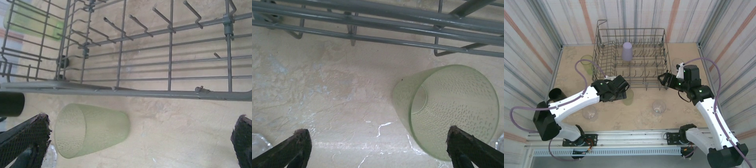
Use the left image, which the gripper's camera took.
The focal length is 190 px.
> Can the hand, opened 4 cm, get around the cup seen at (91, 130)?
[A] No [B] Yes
A
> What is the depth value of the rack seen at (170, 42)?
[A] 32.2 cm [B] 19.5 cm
A
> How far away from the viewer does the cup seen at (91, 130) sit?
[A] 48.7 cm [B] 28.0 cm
B
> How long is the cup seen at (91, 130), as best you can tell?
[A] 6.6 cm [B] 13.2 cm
B
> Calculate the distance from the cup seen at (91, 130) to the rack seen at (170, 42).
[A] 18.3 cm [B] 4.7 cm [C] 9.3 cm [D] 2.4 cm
A
